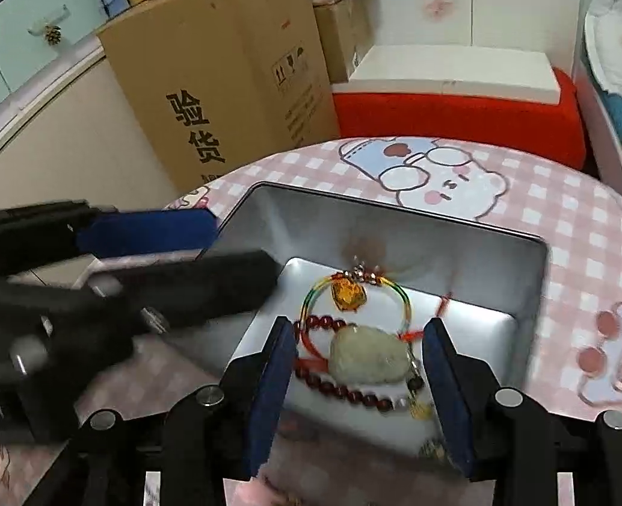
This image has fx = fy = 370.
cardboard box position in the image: [219, 71]
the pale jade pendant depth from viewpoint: 0.17 meters
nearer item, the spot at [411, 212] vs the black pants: not in this picture
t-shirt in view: no
